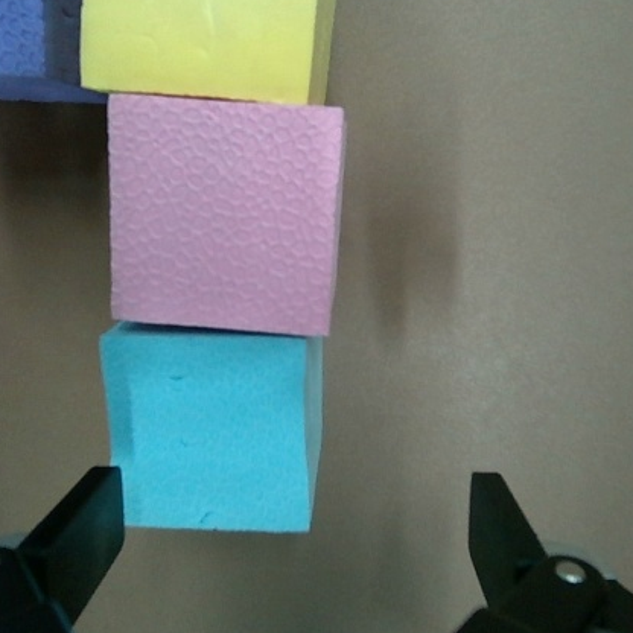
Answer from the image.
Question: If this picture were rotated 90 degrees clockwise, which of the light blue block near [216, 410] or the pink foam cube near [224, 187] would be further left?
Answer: The light blue block

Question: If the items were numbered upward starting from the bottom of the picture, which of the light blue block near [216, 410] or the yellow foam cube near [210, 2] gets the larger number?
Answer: The yellow foam cube

